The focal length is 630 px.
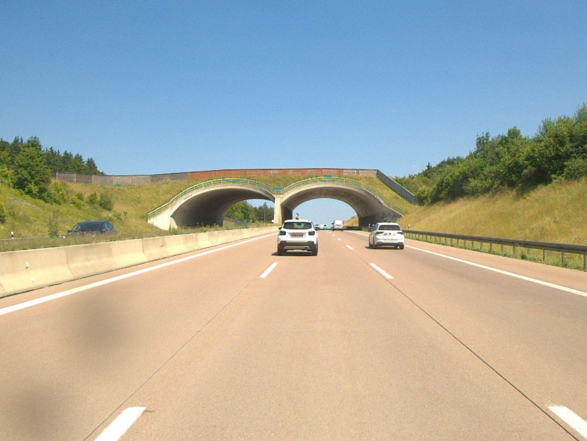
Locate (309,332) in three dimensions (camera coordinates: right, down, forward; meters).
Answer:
(0.22, 1.44, 8.61)

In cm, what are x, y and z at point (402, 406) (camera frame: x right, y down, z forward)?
(89, 145, 516)

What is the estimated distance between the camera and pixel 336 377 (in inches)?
243

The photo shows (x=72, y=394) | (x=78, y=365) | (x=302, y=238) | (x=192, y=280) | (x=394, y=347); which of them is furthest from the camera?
(x=302, y=238)

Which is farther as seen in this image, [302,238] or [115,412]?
[302,238]

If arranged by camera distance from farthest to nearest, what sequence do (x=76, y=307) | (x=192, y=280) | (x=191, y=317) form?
(x=192, y=280) > (x=76, y=307) > (x=191, y=317)

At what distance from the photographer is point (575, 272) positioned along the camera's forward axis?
61.0 ft

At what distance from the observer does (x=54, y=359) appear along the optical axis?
699 cm

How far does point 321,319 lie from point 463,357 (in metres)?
3.07

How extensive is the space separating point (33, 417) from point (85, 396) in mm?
582

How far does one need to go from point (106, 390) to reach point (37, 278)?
9365mm

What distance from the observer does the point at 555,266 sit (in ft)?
70.3

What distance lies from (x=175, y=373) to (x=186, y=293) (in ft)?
22.7

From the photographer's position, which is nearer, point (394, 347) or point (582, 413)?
point (582, 413)

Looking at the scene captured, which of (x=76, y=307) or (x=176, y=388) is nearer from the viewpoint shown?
(x=176, y=388)

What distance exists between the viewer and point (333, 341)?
26.1 feet

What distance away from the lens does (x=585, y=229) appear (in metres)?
29.3

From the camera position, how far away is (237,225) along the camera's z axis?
56485mm

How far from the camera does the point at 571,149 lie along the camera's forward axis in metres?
51.2

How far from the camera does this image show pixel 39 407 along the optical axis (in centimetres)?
531

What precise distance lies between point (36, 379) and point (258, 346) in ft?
8.38

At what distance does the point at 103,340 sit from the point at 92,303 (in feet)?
12.2

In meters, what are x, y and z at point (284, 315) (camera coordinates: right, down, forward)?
(-0.14, 1.44, 10.15)
